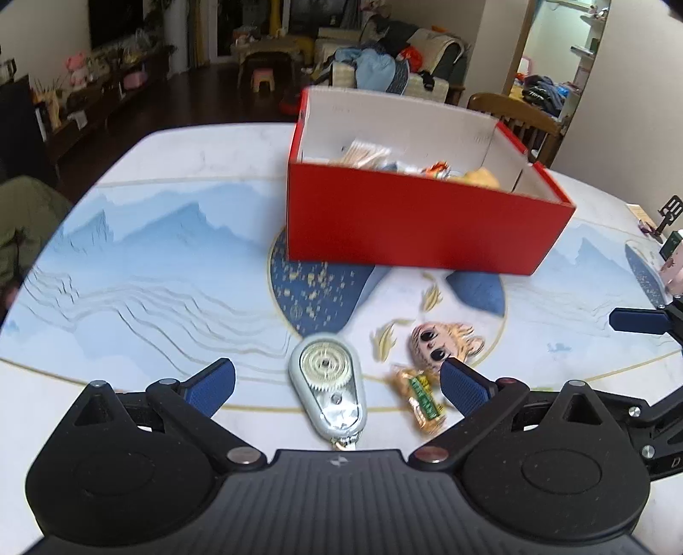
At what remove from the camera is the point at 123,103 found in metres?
2.290

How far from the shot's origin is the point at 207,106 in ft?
7.841

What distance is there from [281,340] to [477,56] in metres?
2.133

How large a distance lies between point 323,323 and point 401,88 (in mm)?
1741

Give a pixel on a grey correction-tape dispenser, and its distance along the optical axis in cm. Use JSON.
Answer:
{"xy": [328, 385], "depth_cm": 21.6}

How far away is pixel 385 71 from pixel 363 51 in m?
0.338

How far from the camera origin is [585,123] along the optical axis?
800 mm

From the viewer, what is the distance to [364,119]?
38.9 cm

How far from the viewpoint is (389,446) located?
8.00 inches

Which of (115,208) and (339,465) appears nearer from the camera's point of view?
(339,465)

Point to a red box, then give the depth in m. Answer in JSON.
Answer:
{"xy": [410, 221], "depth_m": 0.265}

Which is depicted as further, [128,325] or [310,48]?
[310,48]

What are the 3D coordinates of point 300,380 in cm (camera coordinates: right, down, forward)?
(-2.6, 6.7, 21.7)

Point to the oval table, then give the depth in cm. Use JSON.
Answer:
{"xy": [150, 273], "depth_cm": 27.7}

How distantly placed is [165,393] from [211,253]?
0.238 m

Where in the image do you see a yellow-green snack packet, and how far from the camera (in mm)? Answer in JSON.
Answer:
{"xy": [420, 394], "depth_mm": 214}

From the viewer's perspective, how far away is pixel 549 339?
0.277 metres

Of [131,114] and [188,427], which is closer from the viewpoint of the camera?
[188,427]

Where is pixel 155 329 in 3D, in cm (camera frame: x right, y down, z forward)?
(-15.7, 3.9, 24.1)

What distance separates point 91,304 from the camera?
9.59 inches

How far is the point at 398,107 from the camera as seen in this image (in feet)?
1.233
